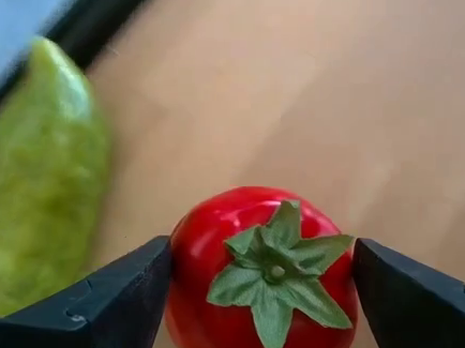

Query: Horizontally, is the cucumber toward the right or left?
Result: left
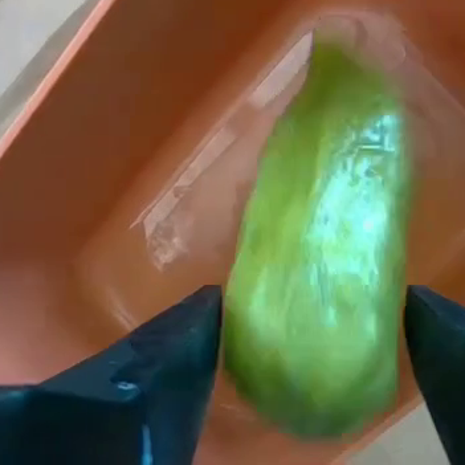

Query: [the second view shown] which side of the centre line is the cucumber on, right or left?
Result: right
